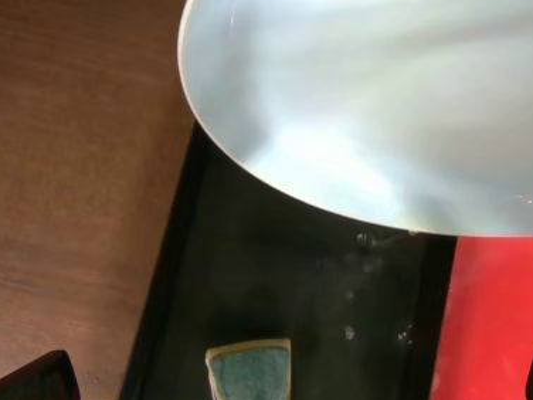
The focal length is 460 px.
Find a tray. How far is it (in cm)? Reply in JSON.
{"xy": [278, 268], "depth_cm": 33.1}
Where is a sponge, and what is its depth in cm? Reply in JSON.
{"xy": [250, 366], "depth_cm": 29.2}
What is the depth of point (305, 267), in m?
0.333
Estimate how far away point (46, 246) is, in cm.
32.2
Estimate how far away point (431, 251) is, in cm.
33.4
